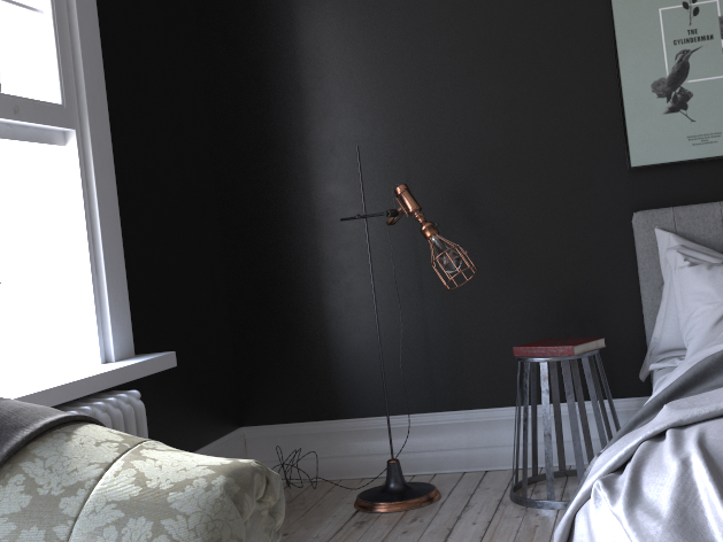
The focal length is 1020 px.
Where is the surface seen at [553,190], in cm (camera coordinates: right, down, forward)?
(102, -43, 539)

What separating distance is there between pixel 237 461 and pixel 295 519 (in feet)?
11.2

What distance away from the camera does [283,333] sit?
5840 mm

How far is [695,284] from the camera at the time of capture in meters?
4.66

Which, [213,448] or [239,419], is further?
[239,419]

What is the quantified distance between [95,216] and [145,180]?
0.76 meters

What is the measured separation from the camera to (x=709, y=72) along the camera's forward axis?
16.7 ft

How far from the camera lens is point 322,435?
19.0 feet

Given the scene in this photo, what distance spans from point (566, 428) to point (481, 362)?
1.87ft

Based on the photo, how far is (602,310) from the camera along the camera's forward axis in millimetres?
5358

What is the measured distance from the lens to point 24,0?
407 centimetres

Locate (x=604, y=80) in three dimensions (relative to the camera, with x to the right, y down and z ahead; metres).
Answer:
(1.28, -1.00, 5.29)

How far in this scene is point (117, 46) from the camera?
4949mm

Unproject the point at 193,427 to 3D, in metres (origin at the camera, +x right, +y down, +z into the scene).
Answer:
(-0.86, 0.81, 5.35)

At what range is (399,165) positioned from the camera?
561cm

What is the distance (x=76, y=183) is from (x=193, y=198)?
4.38 ft

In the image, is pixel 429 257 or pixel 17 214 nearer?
pixel 17 214

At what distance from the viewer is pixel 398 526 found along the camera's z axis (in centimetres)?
467

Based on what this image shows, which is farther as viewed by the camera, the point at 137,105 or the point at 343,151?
the point at 343,151

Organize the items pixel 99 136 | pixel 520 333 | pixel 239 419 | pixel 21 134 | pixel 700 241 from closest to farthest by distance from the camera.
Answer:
pixel 21 134, pixel 99 136, pixel 700 241, pixel 520 333, pixel 239 419

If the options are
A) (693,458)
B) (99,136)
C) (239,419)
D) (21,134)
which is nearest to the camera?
(693,458)

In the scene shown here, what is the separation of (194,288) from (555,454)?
212 centimetres

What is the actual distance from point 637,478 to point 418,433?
2832 millimetres
